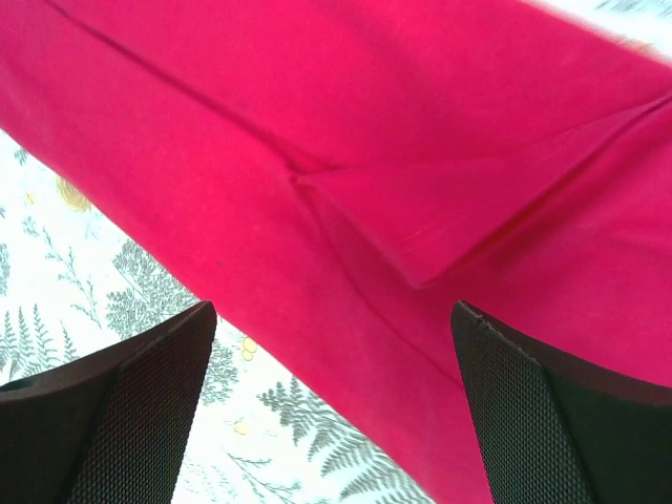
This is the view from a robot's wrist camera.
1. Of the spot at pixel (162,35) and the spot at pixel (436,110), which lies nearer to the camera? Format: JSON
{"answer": "spot at pixel (436,110)"}
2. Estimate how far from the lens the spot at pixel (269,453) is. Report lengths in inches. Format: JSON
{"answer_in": 10.7}
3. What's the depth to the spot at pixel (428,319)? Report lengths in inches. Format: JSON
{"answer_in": 8.7}
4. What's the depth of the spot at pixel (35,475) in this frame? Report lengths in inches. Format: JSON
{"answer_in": 2.5}
